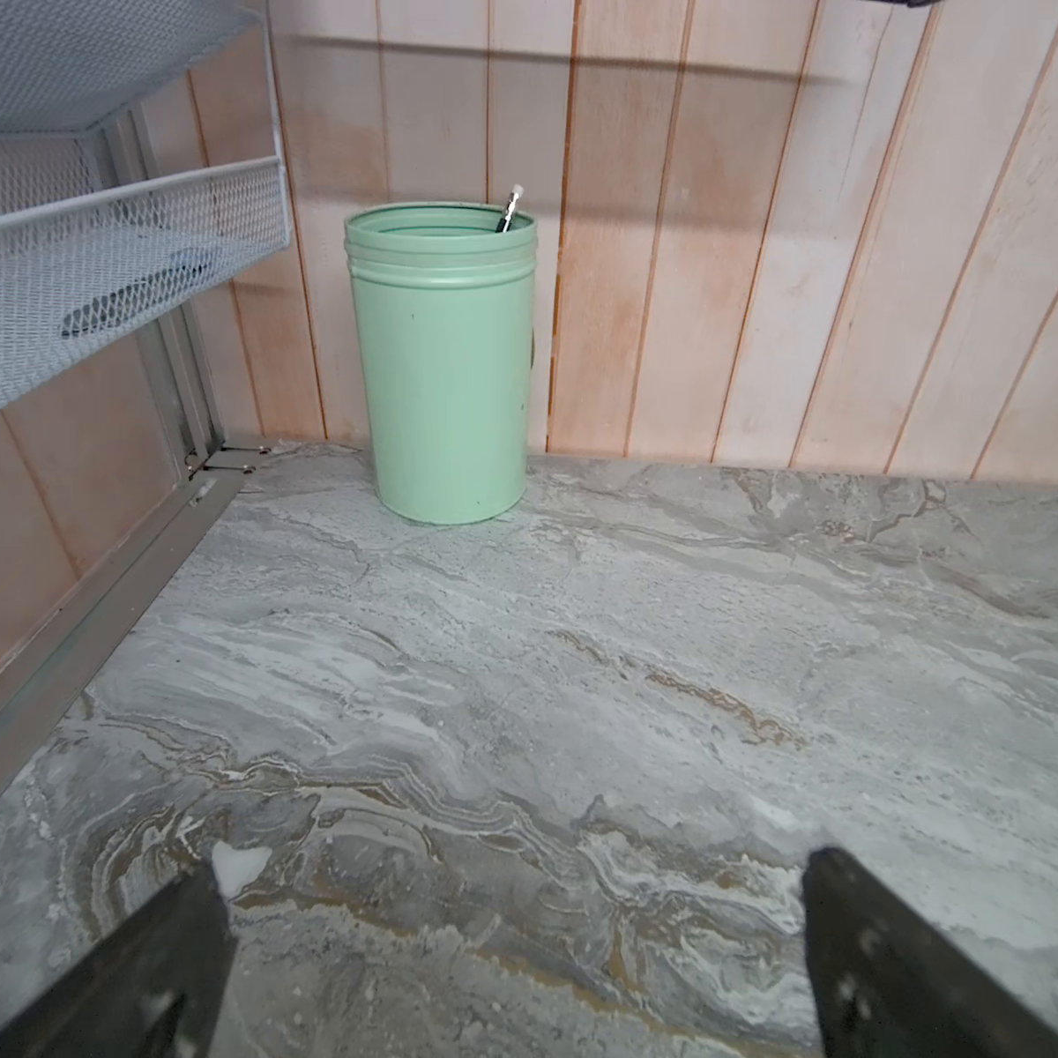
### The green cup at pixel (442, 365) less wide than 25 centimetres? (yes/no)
yes

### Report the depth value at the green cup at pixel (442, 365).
328 millimetres

